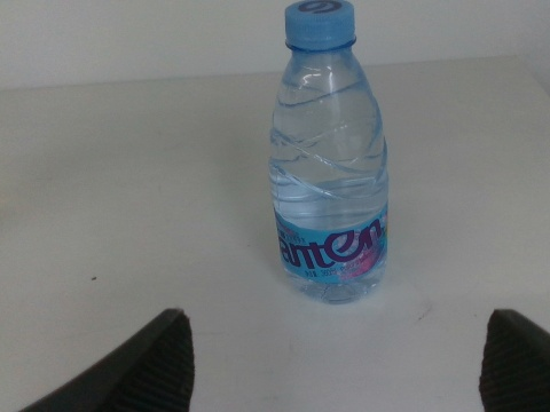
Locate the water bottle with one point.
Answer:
[331,159]

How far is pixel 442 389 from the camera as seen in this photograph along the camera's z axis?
0.860 feet

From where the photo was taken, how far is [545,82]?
1.999 ft

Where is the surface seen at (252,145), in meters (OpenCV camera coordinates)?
(-0.021, -0.057, 0.492)

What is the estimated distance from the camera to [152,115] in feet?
1.86

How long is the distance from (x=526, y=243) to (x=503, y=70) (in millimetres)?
308

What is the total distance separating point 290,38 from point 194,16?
0.40 meters

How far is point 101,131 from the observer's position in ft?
1.79

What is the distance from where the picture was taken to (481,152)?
43.9 cm

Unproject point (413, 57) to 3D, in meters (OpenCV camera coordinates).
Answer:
(0.163, -0.175, 0.603)

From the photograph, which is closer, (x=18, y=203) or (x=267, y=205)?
(x=267, y=205)

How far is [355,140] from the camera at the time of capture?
253 mm

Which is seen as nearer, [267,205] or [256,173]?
[267,205]

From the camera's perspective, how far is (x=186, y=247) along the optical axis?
37.8 centimetres

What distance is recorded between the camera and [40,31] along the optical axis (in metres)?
0.62

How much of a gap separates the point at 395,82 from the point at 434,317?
1.131 ft

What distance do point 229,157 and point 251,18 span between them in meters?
0.20

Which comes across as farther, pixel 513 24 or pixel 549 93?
pixel 549 93
